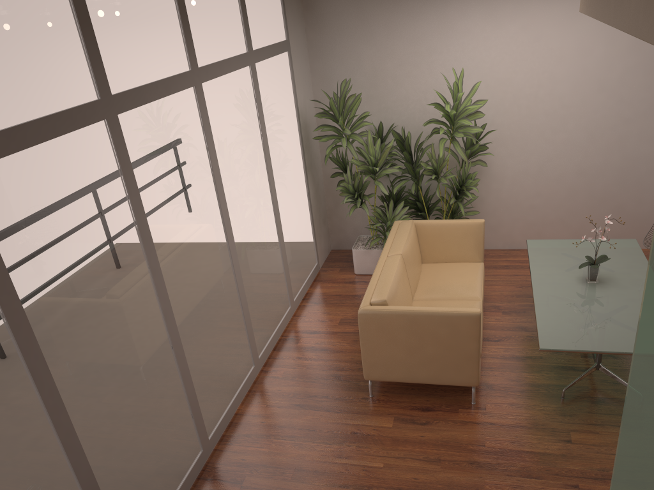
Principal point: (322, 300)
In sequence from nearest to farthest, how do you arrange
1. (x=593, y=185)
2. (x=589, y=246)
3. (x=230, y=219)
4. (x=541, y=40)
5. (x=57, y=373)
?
(x=57, y=373)
(x=230, y=219)
(x=589, y=246)
(x=541, y=40)
(x=593, y=185)

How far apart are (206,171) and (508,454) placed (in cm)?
281

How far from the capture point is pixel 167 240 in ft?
11.4

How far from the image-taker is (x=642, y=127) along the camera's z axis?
18.3 ft

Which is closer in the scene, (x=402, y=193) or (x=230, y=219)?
(x=230, y=219)

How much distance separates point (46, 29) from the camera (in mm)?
2493

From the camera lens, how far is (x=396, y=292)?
4.30 metres

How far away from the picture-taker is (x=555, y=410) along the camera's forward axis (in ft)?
13.3

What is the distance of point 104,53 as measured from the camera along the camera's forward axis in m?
2.87

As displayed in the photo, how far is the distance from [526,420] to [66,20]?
3681 millimetres

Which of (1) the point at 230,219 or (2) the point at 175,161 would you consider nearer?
(2) the point at 175,161

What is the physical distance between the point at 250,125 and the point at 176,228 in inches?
58.0

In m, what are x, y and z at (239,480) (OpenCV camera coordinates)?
(-0.57, 1.23, 3.83)

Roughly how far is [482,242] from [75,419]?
3.94m

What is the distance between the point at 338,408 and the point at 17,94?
2987 millimetres

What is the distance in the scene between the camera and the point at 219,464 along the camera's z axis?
13.1 ft

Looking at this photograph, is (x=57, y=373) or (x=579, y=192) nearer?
(x=57, y=373)

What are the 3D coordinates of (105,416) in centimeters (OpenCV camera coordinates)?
(-113, 61, 293)

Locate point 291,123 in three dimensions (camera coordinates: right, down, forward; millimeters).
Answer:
(-309, -1745, 5577)

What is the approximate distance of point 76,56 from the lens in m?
2.68

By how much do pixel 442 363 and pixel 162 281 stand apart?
2.05m

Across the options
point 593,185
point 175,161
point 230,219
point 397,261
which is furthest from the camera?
point 593,185

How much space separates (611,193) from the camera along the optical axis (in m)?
5.95
